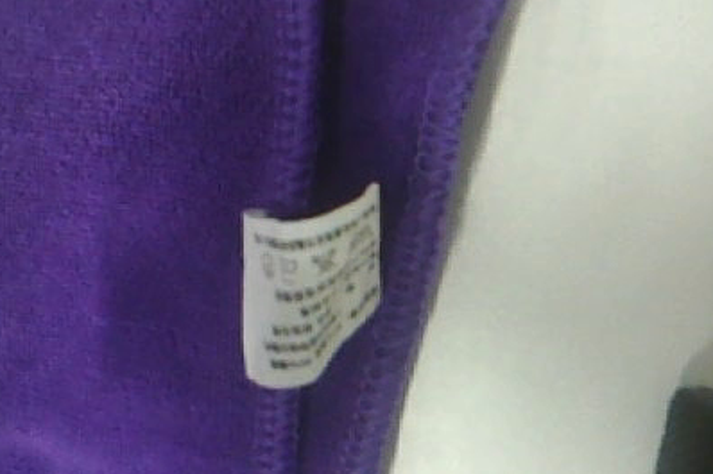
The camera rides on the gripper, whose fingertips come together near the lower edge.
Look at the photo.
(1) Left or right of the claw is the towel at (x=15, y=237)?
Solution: left
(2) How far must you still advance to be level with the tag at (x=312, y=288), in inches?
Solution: approximately 0.5 in
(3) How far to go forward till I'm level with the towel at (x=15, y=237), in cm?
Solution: approximately 5.1 cm
